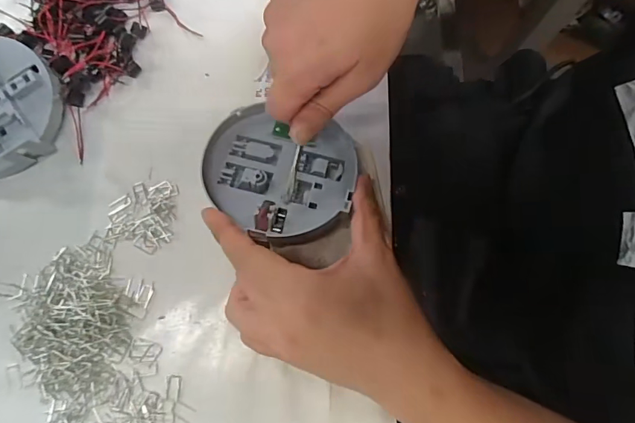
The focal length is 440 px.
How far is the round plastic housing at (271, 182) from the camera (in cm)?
30.2
